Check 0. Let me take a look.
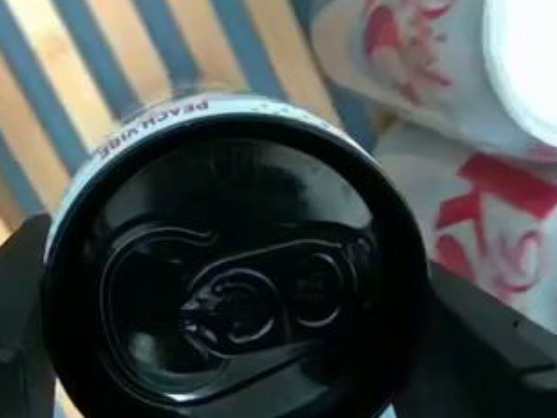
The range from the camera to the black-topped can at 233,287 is 3.6 inches.
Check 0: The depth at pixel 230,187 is 3.5 inches.
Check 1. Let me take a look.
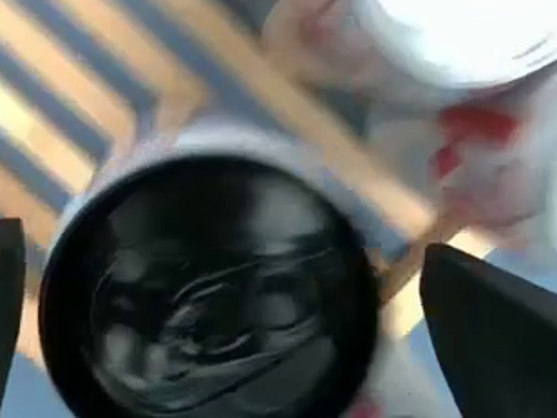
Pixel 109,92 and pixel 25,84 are 1.3 inches apart.
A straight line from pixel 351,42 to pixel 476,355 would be 2.8 inches long.
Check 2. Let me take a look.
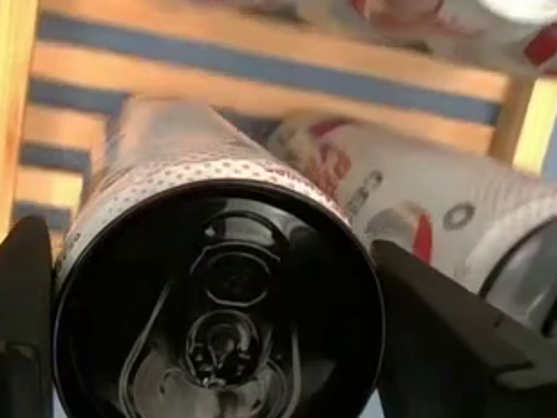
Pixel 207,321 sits 3.5 inches from the camera.
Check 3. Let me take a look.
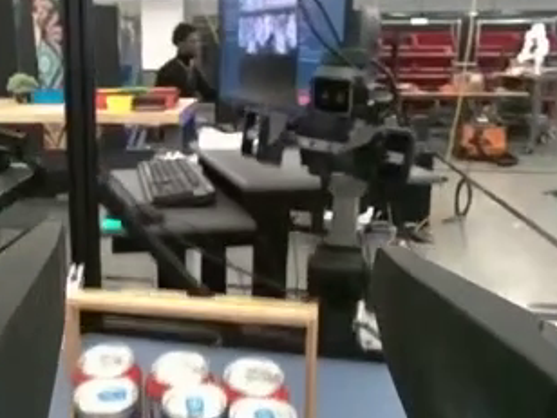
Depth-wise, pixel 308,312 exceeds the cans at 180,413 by 7.0 inches.
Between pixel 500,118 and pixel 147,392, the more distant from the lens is pixel 500,118.
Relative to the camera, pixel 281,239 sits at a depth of 52.7 inches.
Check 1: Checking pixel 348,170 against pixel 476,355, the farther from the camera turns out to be pixel 348,170.
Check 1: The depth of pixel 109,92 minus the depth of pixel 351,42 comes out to 3.6 inches.
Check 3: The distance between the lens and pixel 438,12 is 221.7 inches.
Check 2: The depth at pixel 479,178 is 6.0 inches.
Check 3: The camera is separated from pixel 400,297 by 3.9 inches.
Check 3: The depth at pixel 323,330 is 33.9 inches.
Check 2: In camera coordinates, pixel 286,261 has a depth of 3.6 inches.
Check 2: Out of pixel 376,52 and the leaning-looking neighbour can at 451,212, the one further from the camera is pixel 376,52.
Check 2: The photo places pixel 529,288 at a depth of 5.3 inches.
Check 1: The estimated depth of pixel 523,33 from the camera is 5.0 inches.
